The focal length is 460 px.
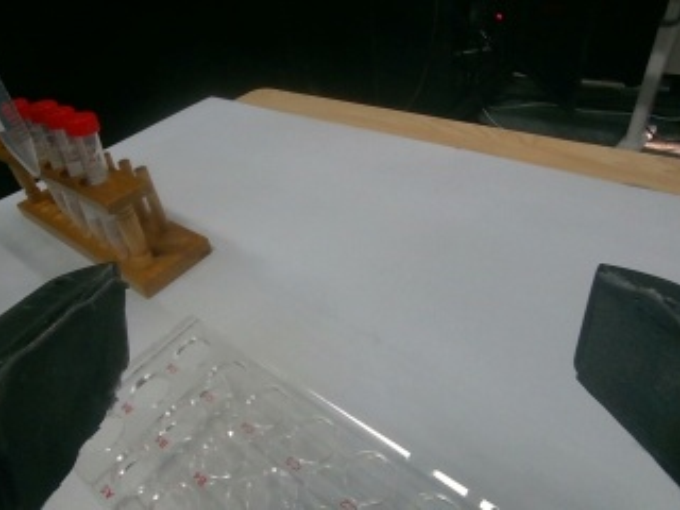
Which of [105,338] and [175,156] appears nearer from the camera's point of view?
[105,338]

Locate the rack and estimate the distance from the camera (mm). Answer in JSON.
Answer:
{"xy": [117, 228], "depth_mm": 331}

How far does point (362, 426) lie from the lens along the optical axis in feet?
0.808

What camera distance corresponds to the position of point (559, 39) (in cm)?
162.8

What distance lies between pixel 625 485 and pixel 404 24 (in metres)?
1.569

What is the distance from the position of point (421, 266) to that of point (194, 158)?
0.316 metres

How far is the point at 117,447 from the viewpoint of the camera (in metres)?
0.247

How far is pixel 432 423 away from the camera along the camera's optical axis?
0.800 feet

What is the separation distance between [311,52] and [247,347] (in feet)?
5.486

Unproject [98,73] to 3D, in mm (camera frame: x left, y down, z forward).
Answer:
(538, -406, 986)

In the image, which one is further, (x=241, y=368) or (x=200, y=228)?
(x=200, y=228)

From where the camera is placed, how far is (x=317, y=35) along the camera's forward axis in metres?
1.697

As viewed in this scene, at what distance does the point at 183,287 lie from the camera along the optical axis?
34.7 cm

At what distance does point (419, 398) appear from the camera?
256mm

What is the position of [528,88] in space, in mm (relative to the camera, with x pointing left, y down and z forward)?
(-820, -733, 2090)

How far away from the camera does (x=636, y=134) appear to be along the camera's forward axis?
1.552 meters

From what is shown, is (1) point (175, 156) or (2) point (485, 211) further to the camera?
(1) point (175, 156)

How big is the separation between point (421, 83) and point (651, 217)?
1386 mm

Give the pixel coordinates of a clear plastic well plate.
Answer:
(247, 436)
